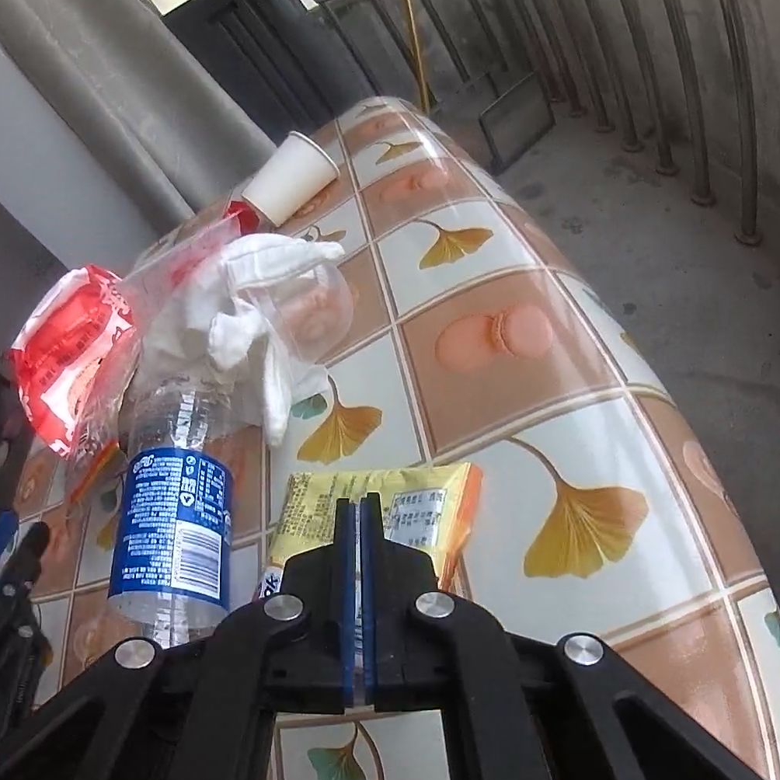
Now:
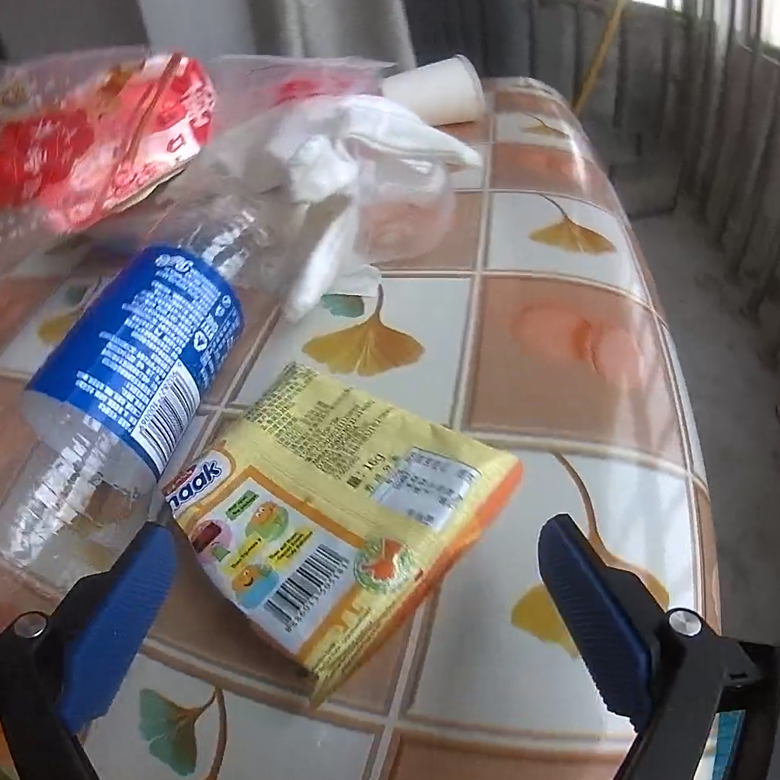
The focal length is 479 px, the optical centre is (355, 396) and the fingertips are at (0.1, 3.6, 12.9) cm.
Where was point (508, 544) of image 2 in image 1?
[498, 520]
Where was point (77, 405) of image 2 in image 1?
[138, 589]
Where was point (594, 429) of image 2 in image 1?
[530, 401]
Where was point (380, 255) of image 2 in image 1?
[316, 351]
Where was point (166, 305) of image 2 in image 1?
[150, 493]
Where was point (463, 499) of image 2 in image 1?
[441, 514]
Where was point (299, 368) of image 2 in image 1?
[296, 478]
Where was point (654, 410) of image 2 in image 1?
[586, 348]
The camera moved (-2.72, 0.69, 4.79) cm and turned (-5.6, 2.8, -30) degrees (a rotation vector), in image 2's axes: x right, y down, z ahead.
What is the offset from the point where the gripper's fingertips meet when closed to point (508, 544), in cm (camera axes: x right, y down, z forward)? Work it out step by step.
Match in image 1: (498, 520)
Lens distortion: small
With the camera's turn undone = (498, 520) rotated by (5.6, -2.8, 30) degrees = (404, 519)
Parallax in x = 404 - 508 = -104 px
Pixels from centre = 404 - 355 = 49 px
Depth = (focal length * move right - pixels from centre * move ahead) / parallax = (479 * (-2.72) - 49 * 4.79) / (-104) = (-1302.88 - 234.71) / (-104) = -1537.59 / (-104) = 14.8 cm
Right of the camera ≈ 5.1 cm
Down from the camera ≈ 4.9 cm
Offset = (right, down, depth) - fingertips = (5.1, 4.9, 14.8) - (0.1, 3.6, 12.9) = (5.0, 1.3, 1.9) cm
Would closing now pinch that exact spot? maybe
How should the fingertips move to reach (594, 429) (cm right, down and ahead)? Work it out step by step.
Match in image 1: (530, 401)
Lens distortion: too large to triangulate
Estimated depth ≈ 16.1 cm
Right of the camera ≈ 8.9 cm
Down from the camera ≈ 1.2 cm
Offset = (right, down, depth) - fingertips = (8.9, 1.2, 16.1) - (0.1, 3.6, 12.9) = (8.8, -2.4, 3.2) cm
Would closing now pinch that exact spot? no
